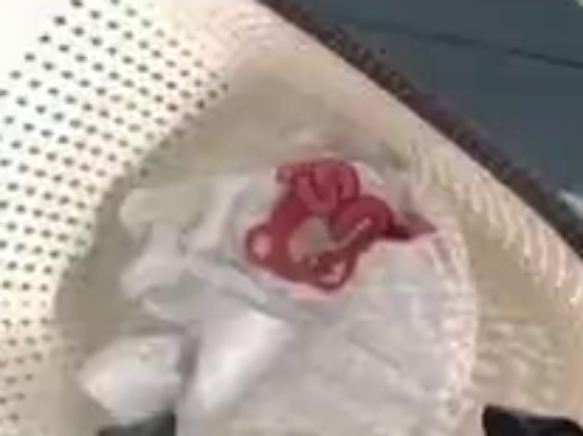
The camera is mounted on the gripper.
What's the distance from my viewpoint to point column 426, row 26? 550 mm
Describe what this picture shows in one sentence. A crumpled white piece of cloth with a red design lies in a pale basket with small holes in its side, seen from above.
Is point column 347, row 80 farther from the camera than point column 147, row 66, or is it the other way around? point column 147, row 66
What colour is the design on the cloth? The design on the cloth is red.
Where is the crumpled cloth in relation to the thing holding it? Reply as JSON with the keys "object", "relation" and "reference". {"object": "cloth", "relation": "in", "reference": "basket"}
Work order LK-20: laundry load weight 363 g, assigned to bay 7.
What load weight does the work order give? 363 g
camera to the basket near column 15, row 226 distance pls 503 mm
